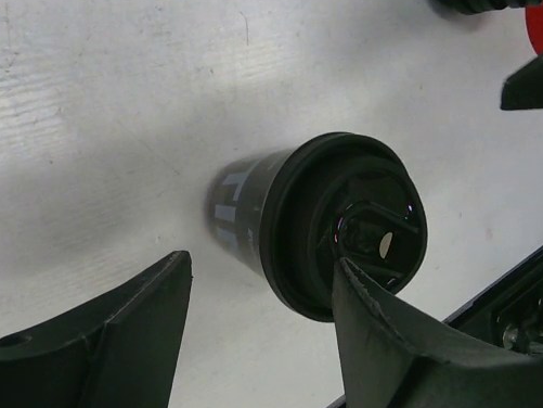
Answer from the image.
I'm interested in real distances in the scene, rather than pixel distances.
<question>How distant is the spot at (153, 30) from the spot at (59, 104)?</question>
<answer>67 mm</answer>
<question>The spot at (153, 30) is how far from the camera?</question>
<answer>242 mm</answer>
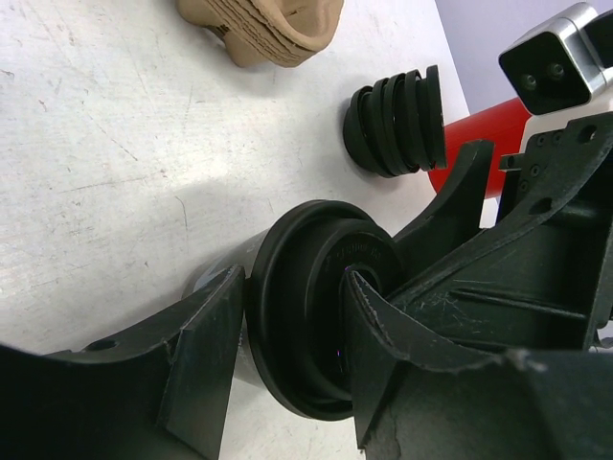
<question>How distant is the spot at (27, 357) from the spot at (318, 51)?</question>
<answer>239 mm</answer>
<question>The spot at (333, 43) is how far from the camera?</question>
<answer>370 mm</answer>
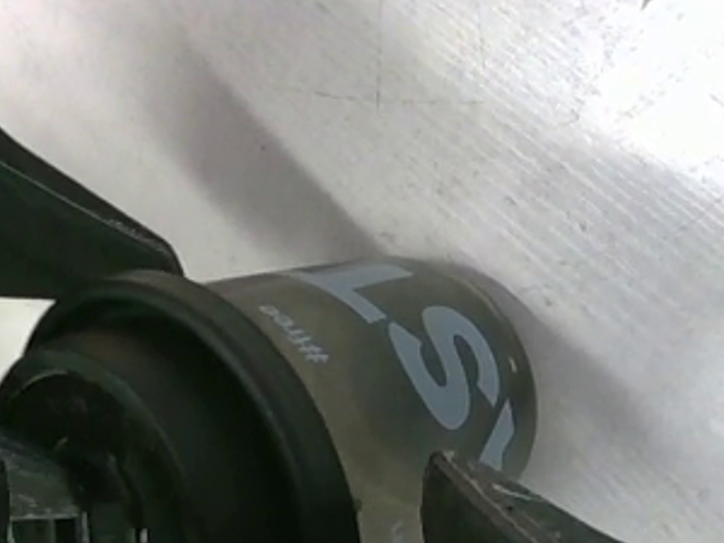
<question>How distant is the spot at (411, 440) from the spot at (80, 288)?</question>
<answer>66 mm</answer>
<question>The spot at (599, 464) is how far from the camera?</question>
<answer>221 mm</answer>
